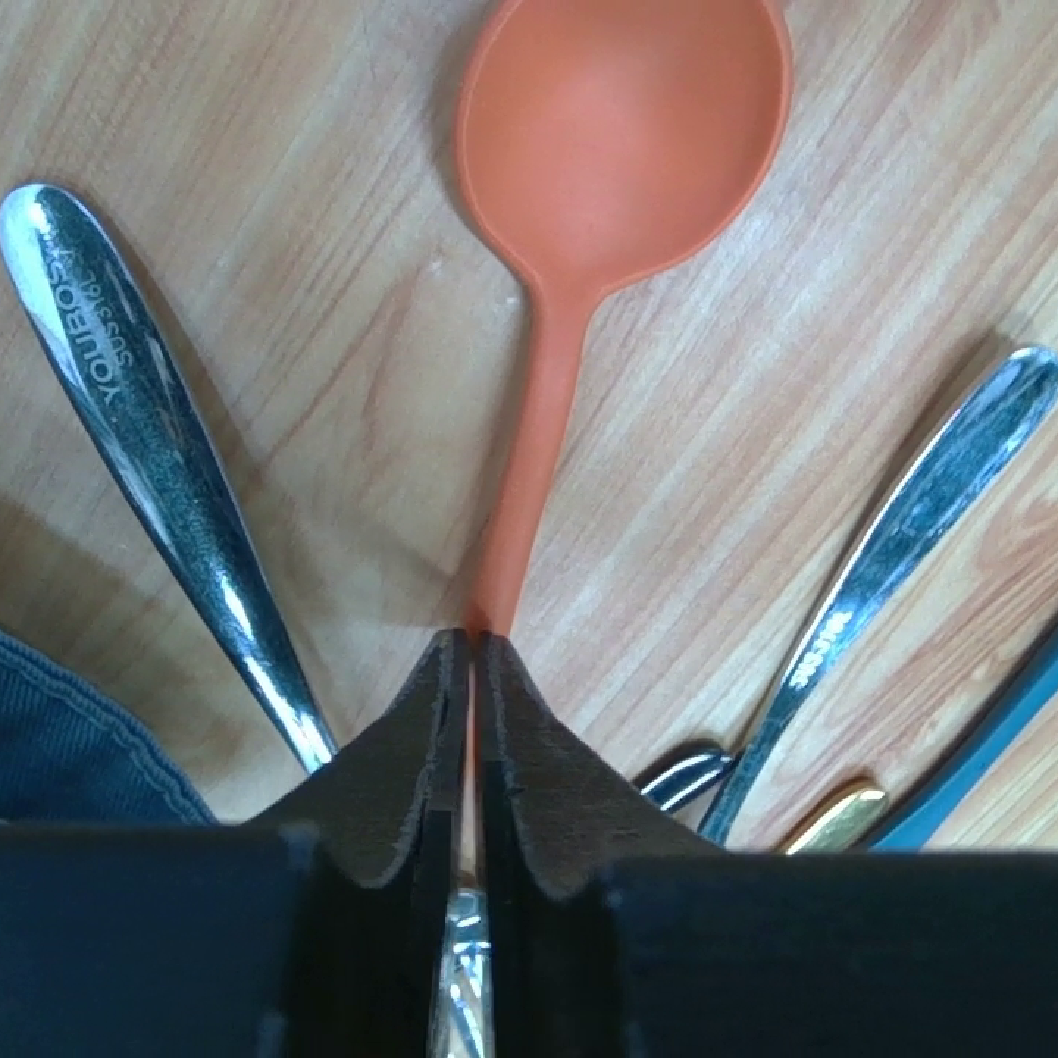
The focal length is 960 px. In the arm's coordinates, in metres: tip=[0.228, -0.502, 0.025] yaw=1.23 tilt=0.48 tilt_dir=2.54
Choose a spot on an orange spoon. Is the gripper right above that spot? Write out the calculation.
Orange spoon: at (620, 137)
Spot straight below the gripper: (463, 623)
Error right in the image ≈ 0.019 m
Error up in the image ≈ 0.075 m
Image right, in the arm's axes = (cos(yaw), sin(yaw)) = (cos(1.23), sin(1.23)) = (0.334, 0.942)
Image up, in the arm's axes = (-sin(yaw), cos(yaw)) = (-0.942, 0.334)
Move = error right · image right + error up · image up = 0.019 · (0.334, 0.942) + 0.075 · (-0.942, 0.334) = (-0.064, 0.043) m
New position = tip + move = (0.228, -0.502) + (-0.064, 0.043) = (0.164, -0.459) m
Distance to move = √((-0.064)² + 0.043²) = 0.077 m
Lined up (within 0.02 m)? 0.077 ≥ 0.02, so no
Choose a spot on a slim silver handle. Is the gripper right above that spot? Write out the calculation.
Slim silver handle: at (926, 497)
Spot straight below the gripper: (463, 623)
Error right in the image ≈ 0.077 m
Error up in the image ≈ 0.020 m
Image right, in the arm's axes = (cos(yaw), sin(yaw)) = (cos(1.23), sin(1.23)) = (0.334, 0.942)
Image up, in the arm's axes = (-sin(yaw), cos(yaw)) = (-0.942, 0.334)
Move = error right · image right + error up · image up = 0.077 · (0.334, 0.942) + 0.020 · (-0.942, 0.334) = (0.007, 0.079) m
New position = tip + move = (0.228, -0.502) + (0.007, 0.079) = (0.235, -0.423) m
Distance to move = √(0.007² + 0.079²) = 0.079 m
Lined up (within 0.02 m)? 0.079 ≥ 0.02, so no
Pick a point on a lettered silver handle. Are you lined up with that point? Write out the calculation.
Lettered silver handle: at (131, 420)
Spot straight below the gripper: (463, 623)
Error right in the image ≈ -0.048 m
Error up in the image ≈ 0.038 m
Image right, in the arm's axes = (cos(yaw), sin(yaw)) = (cos(1.23), sin(1.23)) = (0.334, 0.942)
Image up, in the arm's axes = (-sin(yaw), cos(yaw)) = (-0.942, 0.334)
Move = error right · image right + error up · image up = -0.048 · (0.334, 0.942) + 0.038 · (-0.942, 0.334) = (-0.052, -0.033) m
New position = tip + move = (0.228, -0.502) + (-0.052, -0.033) = (0.176, -0.535) m
Distance to move = √((-0.052)² + (-0.033)²) = 0.062 m
Lined up (within 0.02 m)? 0.062 ≥ 0.02, so no
